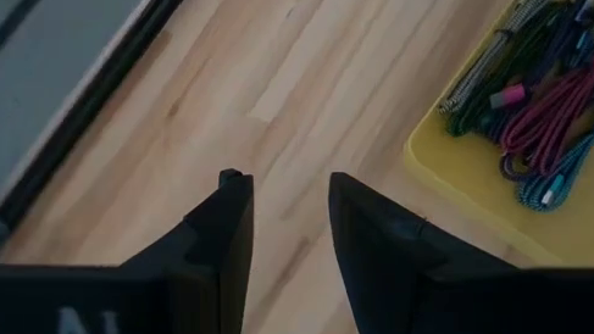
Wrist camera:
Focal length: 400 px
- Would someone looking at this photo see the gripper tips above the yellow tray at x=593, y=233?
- Yes.
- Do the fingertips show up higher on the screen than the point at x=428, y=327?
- Yes.
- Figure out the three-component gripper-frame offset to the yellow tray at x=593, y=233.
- Shift 26.7 centimeters right, 14.0 centimeters down and 18.0 centimeters forward.
